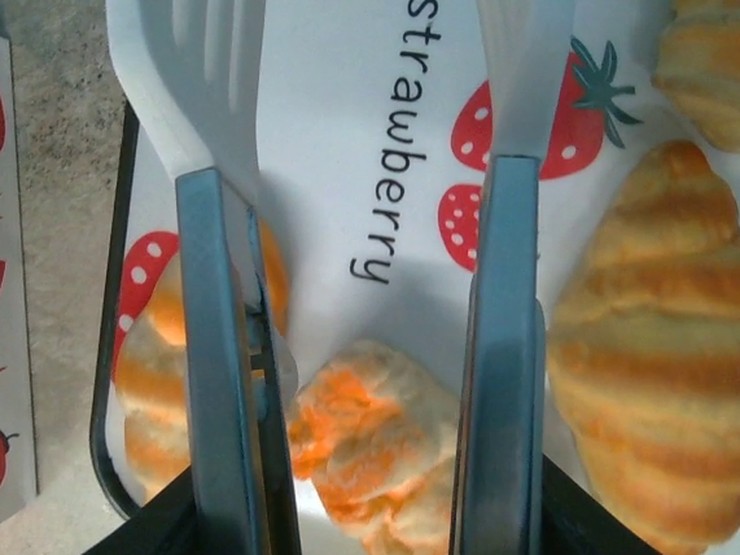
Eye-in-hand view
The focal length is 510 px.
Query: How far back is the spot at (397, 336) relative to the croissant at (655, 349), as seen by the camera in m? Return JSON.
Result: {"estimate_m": 0.058}
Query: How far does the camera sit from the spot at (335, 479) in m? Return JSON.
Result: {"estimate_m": 0.161}
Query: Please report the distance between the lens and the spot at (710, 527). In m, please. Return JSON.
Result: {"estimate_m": 0.157}
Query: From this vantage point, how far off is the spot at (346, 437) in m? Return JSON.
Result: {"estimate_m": 0.164}
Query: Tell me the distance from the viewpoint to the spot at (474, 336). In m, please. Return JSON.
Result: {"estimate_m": 0.064}
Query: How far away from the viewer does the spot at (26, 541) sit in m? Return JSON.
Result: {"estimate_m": 0.239}
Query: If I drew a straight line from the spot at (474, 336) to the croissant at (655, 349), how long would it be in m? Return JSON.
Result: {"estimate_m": 0.104}
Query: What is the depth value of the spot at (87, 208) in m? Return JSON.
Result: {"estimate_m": 0.217}
